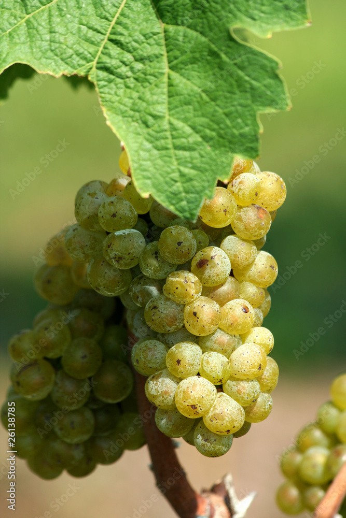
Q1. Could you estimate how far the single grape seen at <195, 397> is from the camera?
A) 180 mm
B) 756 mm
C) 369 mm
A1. A) 180 mm

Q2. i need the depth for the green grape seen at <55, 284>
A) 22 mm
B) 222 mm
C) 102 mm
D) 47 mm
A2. B) 222 mm

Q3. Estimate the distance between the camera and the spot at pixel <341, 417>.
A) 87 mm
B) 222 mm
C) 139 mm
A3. B) 222 mm

